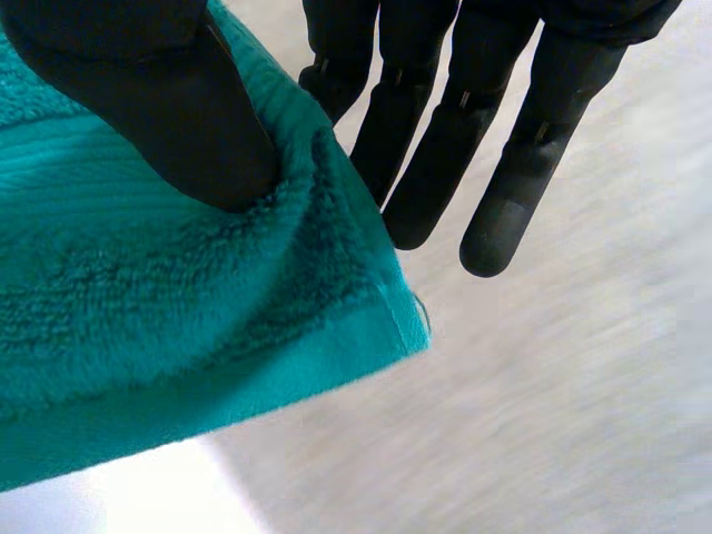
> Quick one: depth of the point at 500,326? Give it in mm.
570 mm
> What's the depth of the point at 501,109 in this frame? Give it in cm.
57.7 cm
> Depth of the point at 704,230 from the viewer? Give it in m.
0.553 m
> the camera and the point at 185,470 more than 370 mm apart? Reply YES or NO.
YES
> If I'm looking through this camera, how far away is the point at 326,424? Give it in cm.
58.5 cm
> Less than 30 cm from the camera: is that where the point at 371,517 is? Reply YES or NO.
NO
